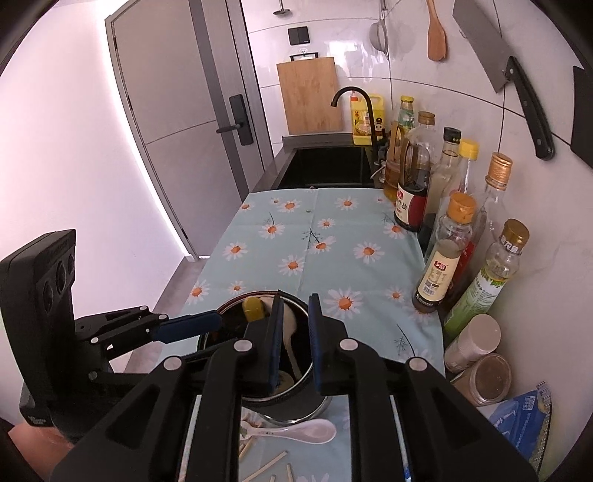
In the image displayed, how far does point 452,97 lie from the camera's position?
292mm

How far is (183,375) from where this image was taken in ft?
0.206

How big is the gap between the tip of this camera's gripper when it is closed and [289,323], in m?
0.067

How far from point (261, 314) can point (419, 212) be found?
38.9 cm

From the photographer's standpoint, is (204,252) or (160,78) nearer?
(160,78)

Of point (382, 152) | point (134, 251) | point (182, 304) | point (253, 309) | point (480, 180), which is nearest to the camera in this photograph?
point (253, 309)

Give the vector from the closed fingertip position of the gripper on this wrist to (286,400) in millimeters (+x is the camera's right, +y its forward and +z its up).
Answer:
(-6, 6, -74)

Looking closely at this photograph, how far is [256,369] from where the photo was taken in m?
0.073

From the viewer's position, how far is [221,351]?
7.6 cm

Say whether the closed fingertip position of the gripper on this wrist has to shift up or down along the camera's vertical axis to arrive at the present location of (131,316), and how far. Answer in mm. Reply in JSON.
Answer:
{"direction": "down", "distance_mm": 23}

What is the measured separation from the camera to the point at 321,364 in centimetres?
7.6

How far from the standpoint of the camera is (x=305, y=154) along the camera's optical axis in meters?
0.967

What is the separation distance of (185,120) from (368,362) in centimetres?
138.1

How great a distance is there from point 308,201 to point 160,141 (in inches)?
45.35

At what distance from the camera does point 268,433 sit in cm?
22.2

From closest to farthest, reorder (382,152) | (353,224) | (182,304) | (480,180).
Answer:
(480,180), (353,224), (382,152), (182,304)

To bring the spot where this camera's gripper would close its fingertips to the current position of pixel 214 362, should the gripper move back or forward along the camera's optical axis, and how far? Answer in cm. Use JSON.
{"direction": "back", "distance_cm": 6.0}

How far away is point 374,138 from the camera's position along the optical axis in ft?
2.645

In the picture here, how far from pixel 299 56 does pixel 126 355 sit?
2.000m

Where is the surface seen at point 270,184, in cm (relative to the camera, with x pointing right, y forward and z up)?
(-7.7, 73.8, 20.4)

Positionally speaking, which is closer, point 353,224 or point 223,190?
point 353,224

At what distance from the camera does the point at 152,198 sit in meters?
1.421

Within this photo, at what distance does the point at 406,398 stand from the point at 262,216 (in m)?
0.564

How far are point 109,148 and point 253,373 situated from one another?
1.604 m

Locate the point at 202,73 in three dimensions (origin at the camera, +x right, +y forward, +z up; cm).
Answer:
(-46.3, 84.3, 87.8)

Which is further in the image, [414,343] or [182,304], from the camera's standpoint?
[182,304]

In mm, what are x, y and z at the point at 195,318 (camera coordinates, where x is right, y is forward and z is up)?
(-77, 160, -57)
